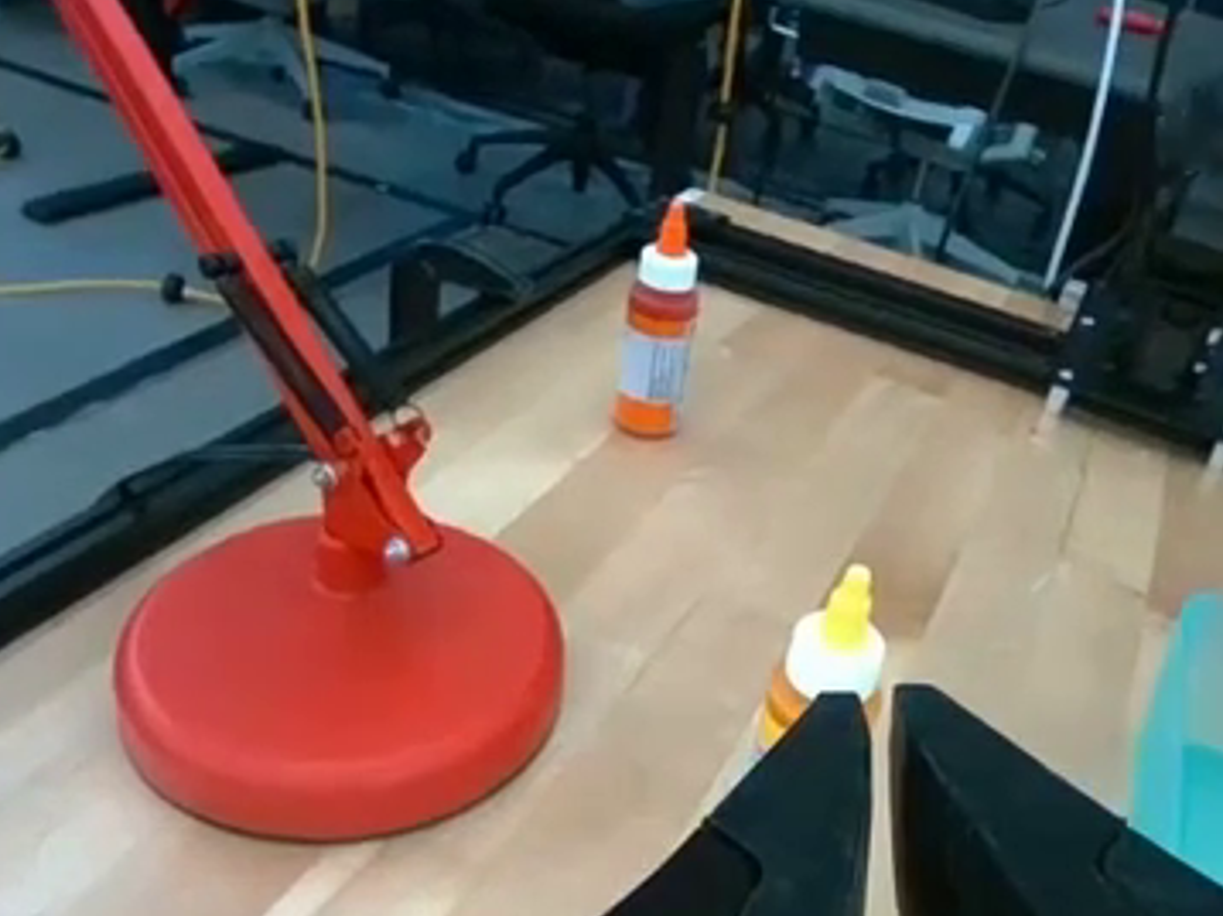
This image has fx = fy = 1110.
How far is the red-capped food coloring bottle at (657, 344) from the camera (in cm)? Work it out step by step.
Physical span ≈ 11.8 cm
Edge pixels: (643, 436), (679, 203)
Span in the image = √((679 - 643)² + (436 - 203)²) = 236 px
Distance from the camera = focal length · physical span / span in the image = 1110 · 11.8 / 236 = 55.5 cm
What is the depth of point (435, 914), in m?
0.329
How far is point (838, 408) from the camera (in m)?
0.653
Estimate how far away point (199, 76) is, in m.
3.566
